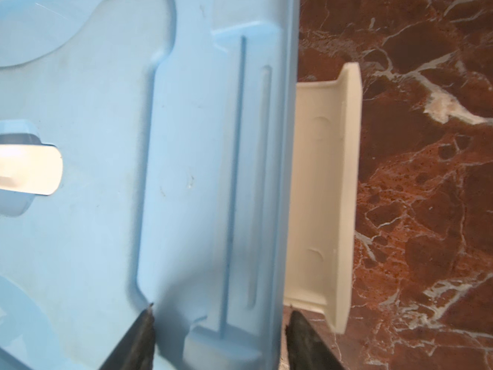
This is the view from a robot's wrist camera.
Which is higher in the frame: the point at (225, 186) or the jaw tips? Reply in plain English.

In the frame, the point at (225, 186) appears higher than the jaw tips.

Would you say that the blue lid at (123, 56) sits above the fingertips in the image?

Yes.

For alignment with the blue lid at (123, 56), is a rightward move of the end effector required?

No

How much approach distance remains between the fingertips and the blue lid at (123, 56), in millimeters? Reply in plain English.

Measured along the approach axis, the fingertips are short of the blue lid at (123, 56) by 65mm.

